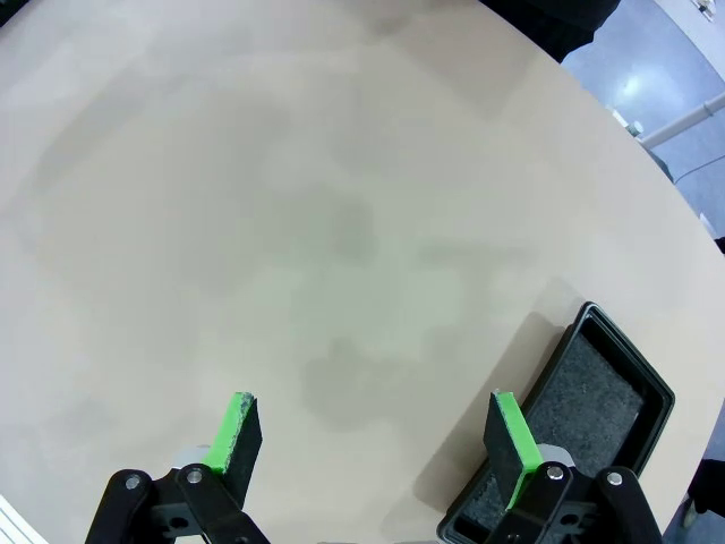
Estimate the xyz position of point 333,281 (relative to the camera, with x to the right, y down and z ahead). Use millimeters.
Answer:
(-20, 1, 265)

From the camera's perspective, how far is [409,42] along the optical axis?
30.4 cm

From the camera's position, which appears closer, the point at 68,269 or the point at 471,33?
the point at 68,269

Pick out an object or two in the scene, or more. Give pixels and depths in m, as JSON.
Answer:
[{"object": "shallow black tray", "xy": [595, 397], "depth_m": 0.278}]

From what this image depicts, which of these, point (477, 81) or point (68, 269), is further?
point (477, 81)

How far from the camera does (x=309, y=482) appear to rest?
244 mm

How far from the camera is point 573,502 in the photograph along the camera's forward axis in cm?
8.0

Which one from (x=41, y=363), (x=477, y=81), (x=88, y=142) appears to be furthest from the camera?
(x=477, y=81)

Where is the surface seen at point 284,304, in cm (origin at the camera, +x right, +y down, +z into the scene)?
(-5.1, 1.6, 25.8)

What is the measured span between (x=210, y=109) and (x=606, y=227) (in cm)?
33.8

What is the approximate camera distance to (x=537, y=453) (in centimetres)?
9.5

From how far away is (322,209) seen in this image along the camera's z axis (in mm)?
271

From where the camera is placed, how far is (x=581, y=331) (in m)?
0.279

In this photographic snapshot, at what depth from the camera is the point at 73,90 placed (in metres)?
0.249

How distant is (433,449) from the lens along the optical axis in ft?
0.856

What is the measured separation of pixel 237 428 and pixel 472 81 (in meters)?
0.318

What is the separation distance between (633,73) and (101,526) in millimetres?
2142

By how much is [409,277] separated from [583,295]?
15.0cm
